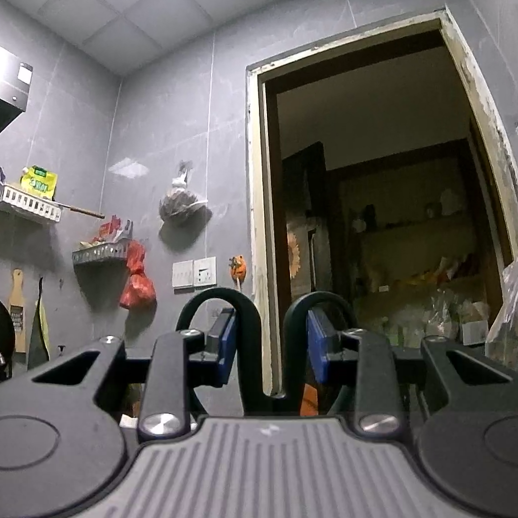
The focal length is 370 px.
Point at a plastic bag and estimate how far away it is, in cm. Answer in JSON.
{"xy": [176, 207], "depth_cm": 119.1}
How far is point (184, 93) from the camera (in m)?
1.463
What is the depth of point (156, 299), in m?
1.227
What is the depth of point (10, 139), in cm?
113.2
